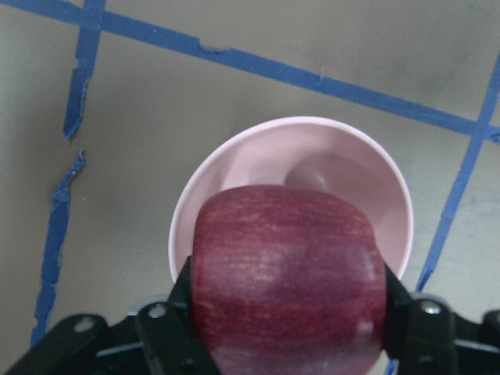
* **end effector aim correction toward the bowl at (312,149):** 2.1 cm to the right and 4.7 cm up
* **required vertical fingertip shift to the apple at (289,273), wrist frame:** 1.7 cm up
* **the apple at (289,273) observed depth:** 12.2 cm
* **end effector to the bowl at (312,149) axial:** 7.4 cm
